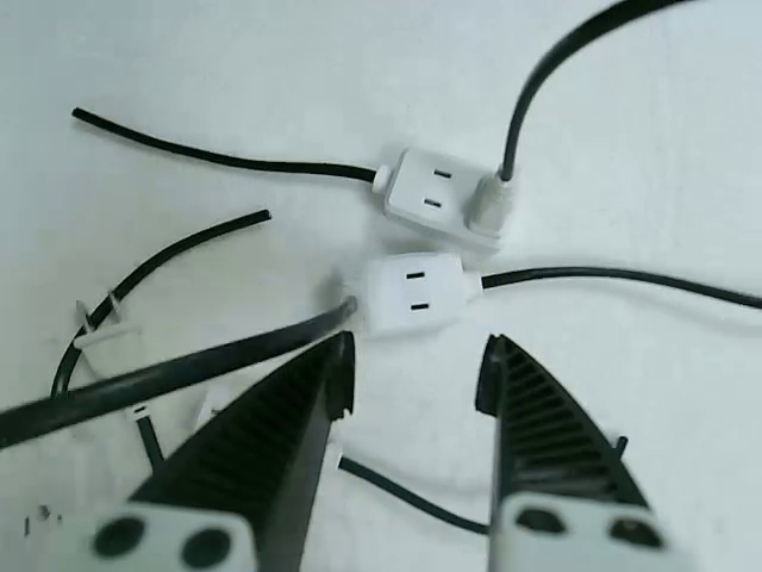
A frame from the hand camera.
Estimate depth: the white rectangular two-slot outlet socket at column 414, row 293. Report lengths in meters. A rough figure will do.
I'd estimate 0.20 m.
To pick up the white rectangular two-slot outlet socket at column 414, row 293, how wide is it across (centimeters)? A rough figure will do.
I'd put it at 3 cm.
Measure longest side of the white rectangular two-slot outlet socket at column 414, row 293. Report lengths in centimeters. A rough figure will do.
I make the white rectangular two-slot outlet socket at column 414, row 293 about 5 cm.
